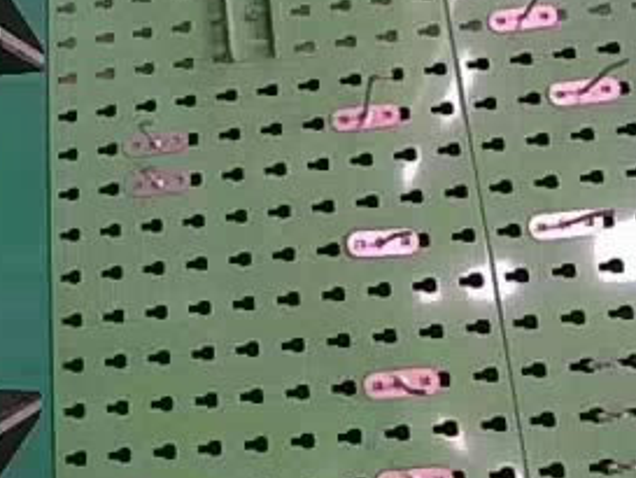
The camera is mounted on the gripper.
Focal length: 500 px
Query: what is distance between the spot at (469, 115) and the spot at (10, 257)
Answer in inches. Tell me briefly.
Result: Roughly 21.1 inches in a straight line.
Query: dist the spot at (588, 404) to the spot at (75, 180)? Answer in inches. Tell me briefly.
Result: 25.0 inches or so.
Query: How far does the camera sit from the spot at (92, 301)? Answer in inches. Tell me briefly.
Result: About 22.4 inches.
Query: What's the range from the camera to the spot at (469, 115)? Answer in inches. Tell me briefly.
Result: Close to 24.0 inches.
Query: what depth is the spot at (10, 257) at
Answer in inches. Tell me briefly.
Result: The spot at (10, 257) sits about 19.5 inches away.
Query: Estimate the distance between the camera and the spot at (185, 313). Answer in inches. Tell me briefly.
Result: It's 22.4 inches away.
Query: Say the depth of the spot at (618, 122). Answer in inches. Tell me briefly.
Result: Approximately 24.0 inches.
